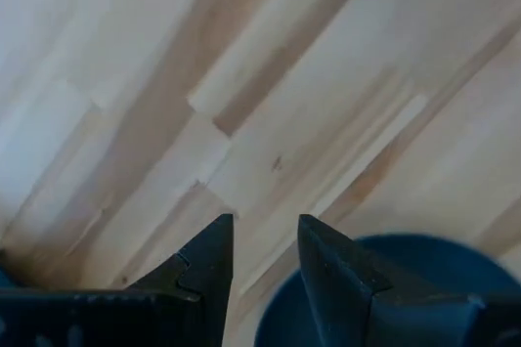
<question>How long is a straight line from the fingertips to the dark plate at <434, 264>?</question>
<answer>17.1 cm</answer>
